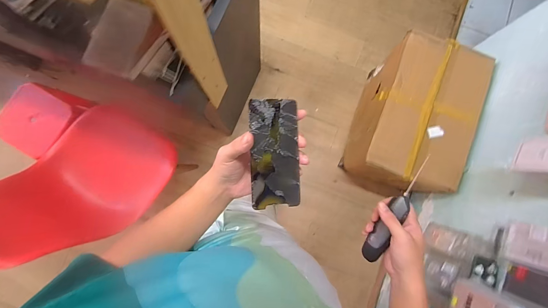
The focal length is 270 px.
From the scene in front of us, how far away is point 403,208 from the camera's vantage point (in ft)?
1.618

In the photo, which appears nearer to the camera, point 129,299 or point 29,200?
point 129,299

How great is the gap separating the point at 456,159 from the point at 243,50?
38.16 inches

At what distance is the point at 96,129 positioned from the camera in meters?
1.124

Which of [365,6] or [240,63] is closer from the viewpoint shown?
[240,63]

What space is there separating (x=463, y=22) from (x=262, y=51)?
51.68 inches

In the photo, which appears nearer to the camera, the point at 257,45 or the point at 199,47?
the point at 199,47

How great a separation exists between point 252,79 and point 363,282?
1.256 m

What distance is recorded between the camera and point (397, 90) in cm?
116.2

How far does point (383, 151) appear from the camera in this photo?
1123 mm

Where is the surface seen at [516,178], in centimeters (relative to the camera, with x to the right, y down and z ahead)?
(77.9, 7.9, 87.7)

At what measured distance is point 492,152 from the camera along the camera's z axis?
103.6 centimetres

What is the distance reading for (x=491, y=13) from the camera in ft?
5.623

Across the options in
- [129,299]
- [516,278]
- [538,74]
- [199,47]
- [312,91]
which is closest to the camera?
[129,299]

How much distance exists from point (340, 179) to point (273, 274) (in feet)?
4.338

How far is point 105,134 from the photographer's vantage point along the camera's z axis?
45.06 inches

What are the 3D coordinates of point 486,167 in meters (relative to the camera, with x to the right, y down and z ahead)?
(0.791, 0.049, 1.019)

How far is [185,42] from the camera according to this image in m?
0.586

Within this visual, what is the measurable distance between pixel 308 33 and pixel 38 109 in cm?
139.5

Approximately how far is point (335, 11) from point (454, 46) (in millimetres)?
725

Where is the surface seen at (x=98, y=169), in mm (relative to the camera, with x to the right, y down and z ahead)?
(-699, 62, 1090)

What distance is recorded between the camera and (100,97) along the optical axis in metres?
1.526

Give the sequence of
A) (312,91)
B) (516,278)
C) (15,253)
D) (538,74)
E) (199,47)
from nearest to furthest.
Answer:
(199,47)
(516,278)
(15,253)
(538,74)
(312,91)
